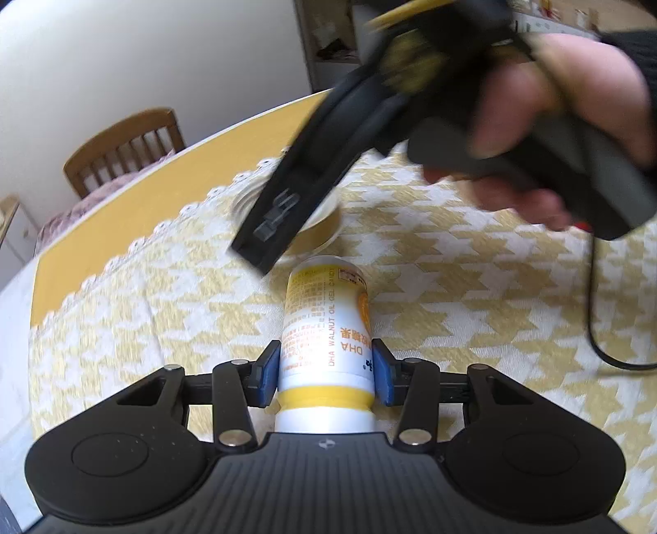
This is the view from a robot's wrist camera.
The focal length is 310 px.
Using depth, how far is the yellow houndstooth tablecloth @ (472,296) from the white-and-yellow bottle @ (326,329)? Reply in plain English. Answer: I'd say 11.0 cm.
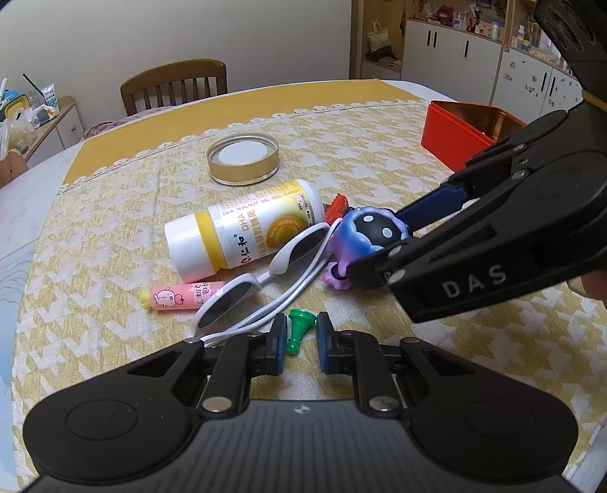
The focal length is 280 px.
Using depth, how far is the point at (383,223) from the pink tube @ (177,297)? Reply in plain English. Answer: I'd say 13.5 cm.
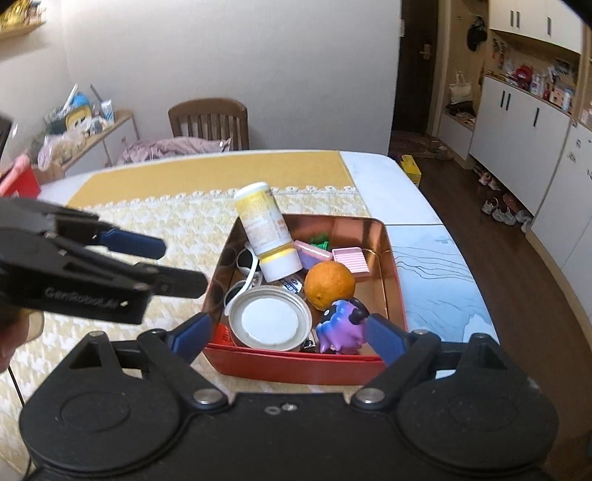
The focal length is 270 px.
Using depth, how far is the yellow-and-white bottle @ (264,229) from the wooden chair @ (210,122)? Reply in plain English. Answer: I'd say 106.3 cm.
